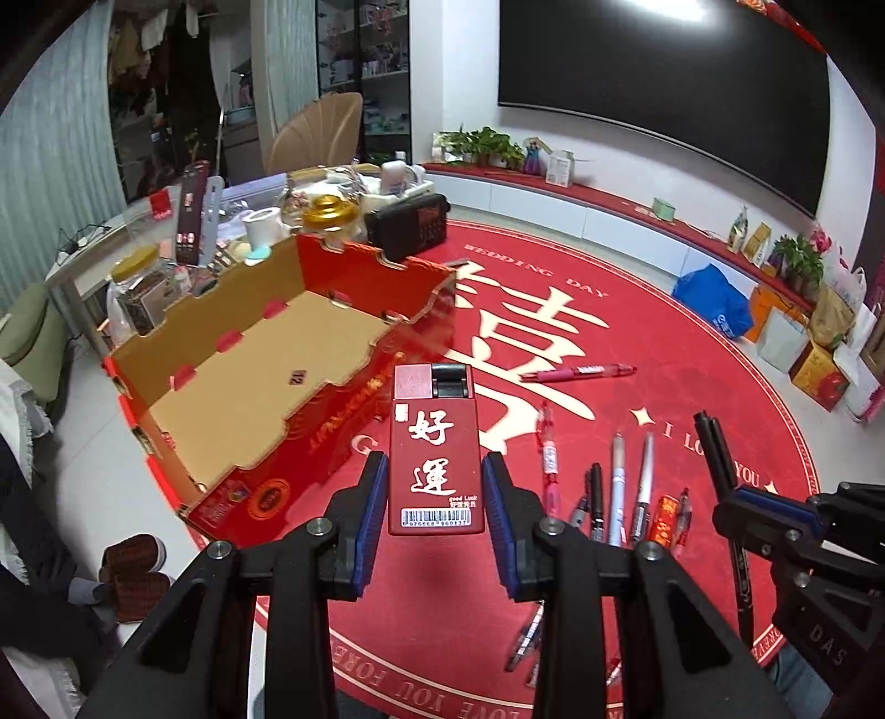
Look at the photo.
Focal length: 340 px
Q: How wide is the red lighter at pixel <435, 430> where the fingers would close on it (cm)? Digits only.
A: 3.2
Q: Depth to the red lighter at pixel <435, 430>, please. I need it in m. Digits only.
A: 0.125
